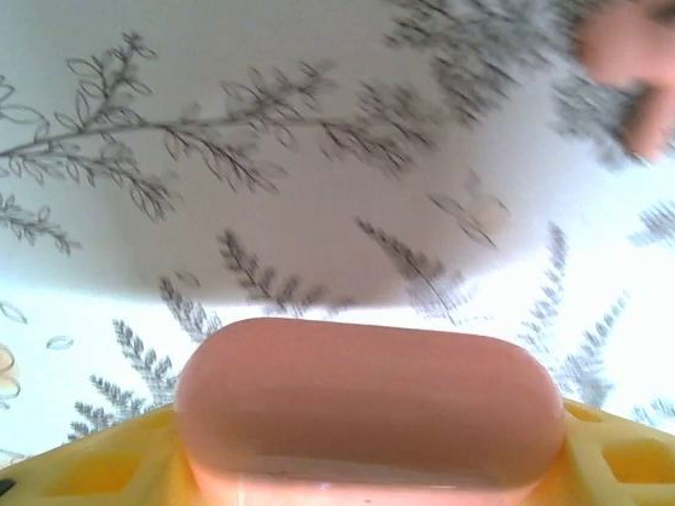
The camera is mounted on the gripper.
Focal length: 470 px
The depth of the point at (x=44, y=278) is 10.7 centimetres.
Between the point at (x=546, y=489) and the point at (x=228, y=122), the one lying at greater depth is the point at (x=228, y=122).
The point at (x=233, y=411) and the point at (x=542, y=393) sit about 4.2 centimetres from each other.
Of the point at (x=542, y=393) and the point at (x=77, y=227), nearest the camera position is the point at (x=542, y=393).
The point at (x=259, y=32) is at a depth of 8.0 centimetres.
